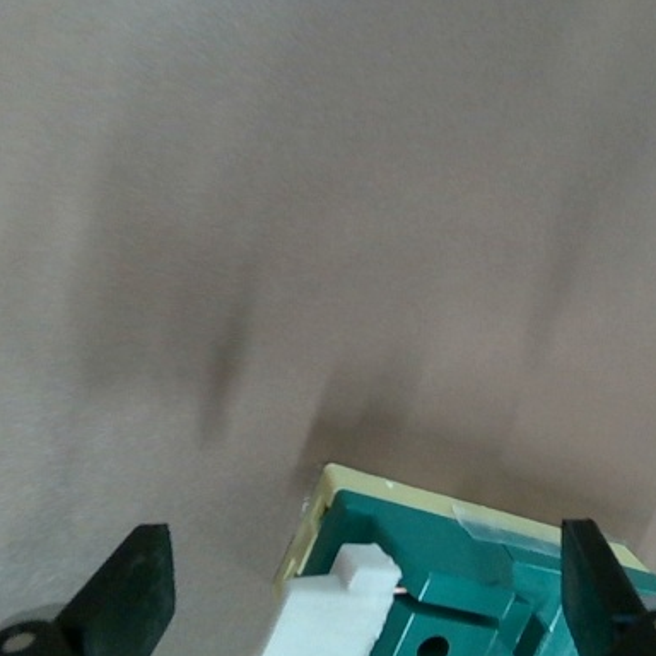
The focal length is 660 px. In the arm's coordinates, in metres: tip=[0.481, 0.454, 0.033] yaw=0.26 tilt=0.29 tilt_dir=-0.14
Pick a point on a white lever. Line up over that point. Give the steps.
White lever: pixel (328, 626)
Where the gripper would land: (367, 533)
Gap right in the picture ≈ -0.013 m
Gap up in the picture ≈ -0.013 m
Picture right, in the arm's axes = (cos(yaw), sin(yaw)) = (cos(0.26), sin(0.26)) = (0.966, 0.257)
Picture up, in the arm's axes = (-sin(yaw), cos(yaw)) = (-0.257, 0.966)
Move = gap right × picture right + gap up × picture up = -0.013 × (0.966, 0.257) + (-0.013) × (-0.257, 0.966) = (-0.009, -0.016) m
Goal = tip + move = (0.481, 0.454) + (-0.009, -0.016) = (0.472, 0.438) m
Distance to move = √((-0.009)² + (-0.016)²) = 0.018 m
Lined up already (within 0.02 m)? 0.018 < 0.02, so yes
